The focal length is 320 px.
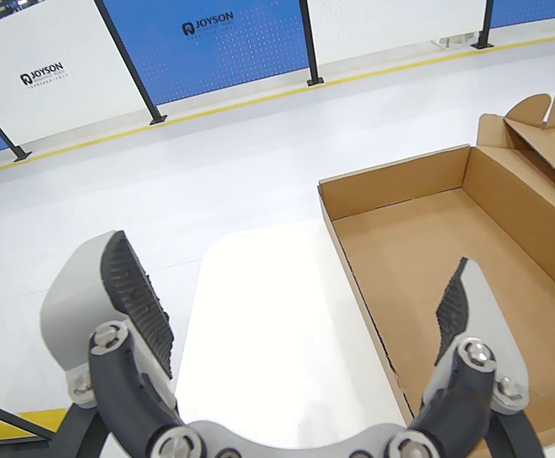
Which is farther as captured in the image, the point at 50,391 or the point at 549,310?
the point at 50,391

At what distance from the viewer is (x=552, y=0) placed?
7.383ft

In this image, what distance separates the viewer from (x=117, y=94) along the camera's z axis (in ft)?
8.524

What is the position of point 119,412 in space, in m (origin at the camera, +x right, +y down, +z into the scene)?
(-0.034, 0.039, 0.066)

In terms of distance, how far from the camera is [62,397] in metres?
1.086

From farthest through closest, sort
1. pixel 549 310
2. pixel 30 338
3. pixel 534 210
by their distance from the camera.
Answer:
pixel 30 338, pixel 534 210, pixel 549 310

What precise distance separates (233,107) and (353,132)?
1092mm

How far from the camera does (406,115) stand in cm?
192.8

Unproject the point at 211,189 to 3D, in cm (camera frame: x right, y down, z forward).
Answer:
(-36.3, -21.6, 178.4)

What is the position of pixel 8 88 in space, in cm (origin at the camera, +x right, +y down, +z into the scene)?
(-209.5, -110.1, 245.6)

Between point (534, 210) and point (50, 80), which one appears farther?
point (50, 80)

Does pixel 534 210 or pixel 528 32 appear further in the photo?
pixel 528 32

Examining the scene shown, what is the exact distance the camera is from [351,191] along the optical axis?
0.411 metres

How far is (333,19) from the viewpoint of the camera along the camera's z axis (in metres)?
2.356

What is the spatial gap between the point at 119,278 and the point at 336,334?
26.7cm

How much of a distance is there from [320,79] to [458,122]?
1.226 metres

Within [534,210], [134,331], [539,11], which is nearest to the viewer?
[134,331]

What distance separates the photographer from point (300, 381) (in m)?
0.293

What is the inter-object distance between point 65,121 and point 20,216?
41.31 inches

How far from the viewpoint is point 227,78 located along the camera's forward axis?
2.618 meters

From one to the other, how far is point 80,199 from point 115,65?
1.154m

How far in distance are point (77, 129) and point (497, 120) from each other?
3.157 m

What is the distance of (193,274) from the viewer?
1.373 metres
